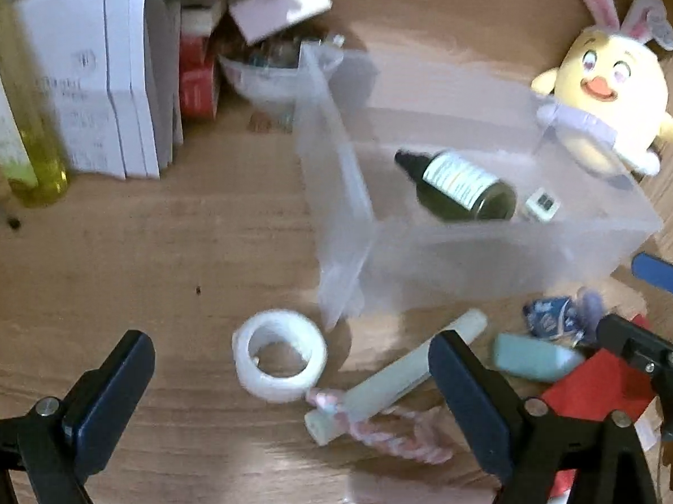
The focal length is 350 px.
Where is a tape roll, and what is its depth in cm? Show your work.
Position in the image: (287, 327)
Edges: (234, 356), (326, 356)
Size in the image = 326 - 234 = 92 px
True size ≈ 3.7 cm
Distance from the camera = focal length * true size / size in the image = 350 * 3.7 / 92 = 14.1 cm
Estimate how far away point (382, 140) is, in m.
0.273
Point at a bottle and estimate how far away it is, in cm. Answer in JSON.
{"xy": [8, 133], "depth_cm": 15.6}
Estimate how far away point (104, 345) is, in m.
0.152
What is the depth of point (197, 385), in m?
0.146
